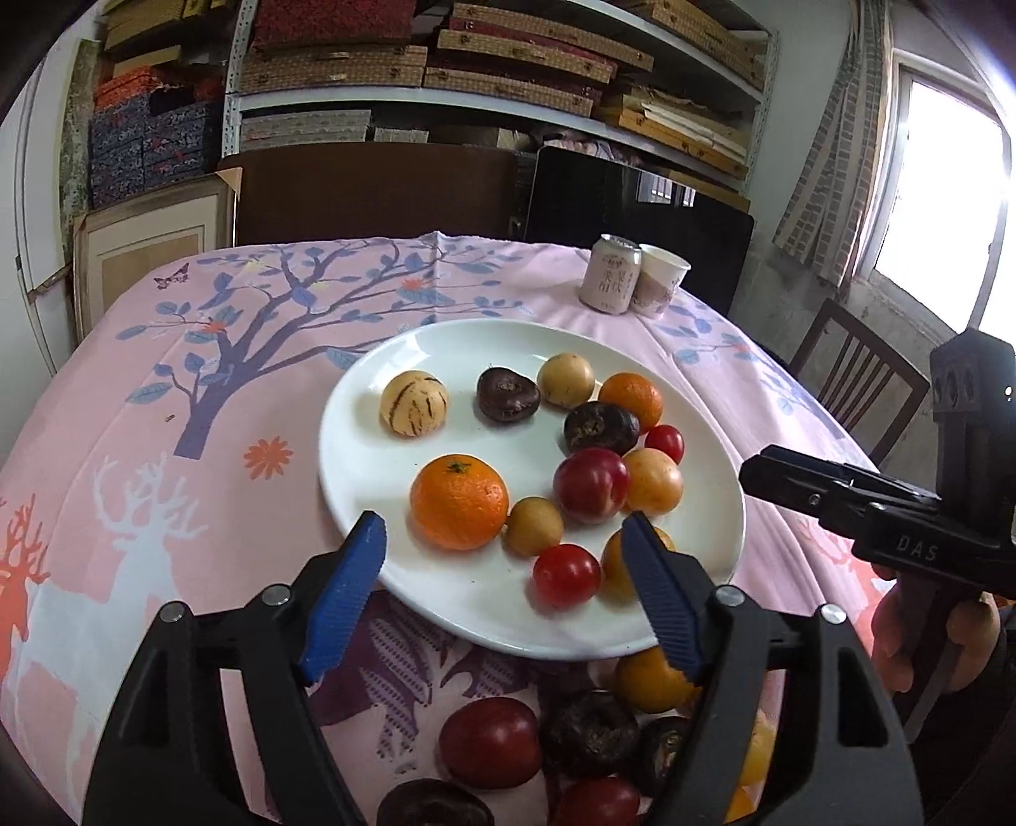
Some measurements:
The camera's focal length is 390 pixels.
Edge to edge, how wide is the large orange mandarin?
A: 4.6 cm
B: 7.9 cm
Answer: A: 4.6 cm
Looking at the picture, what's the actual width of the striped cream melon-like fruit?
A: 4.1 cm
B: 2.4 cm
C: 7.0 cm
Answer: A: 4.1 cm
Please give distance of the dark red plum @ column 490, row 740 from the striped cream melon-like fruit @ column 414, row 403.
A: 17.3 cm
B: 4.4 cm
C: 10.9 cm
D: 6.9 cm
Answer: A: 17.3 cm
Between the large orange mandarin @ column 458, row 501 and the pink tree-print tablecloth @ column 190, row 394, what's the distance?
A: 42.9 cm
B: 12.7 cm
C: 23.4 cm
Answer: C: 23.4 cm
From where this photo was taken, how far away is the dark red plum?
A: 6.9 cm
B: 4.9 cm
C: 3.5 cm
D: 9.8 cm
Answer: D: 9.8 cm
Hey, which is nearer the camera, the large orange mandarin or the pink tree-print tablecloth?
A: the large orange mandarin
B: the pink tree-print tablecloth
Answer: A: the large orange mandarin
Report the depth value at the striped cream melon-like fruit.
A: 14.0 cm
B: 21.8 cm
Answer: B: 21.8 cm
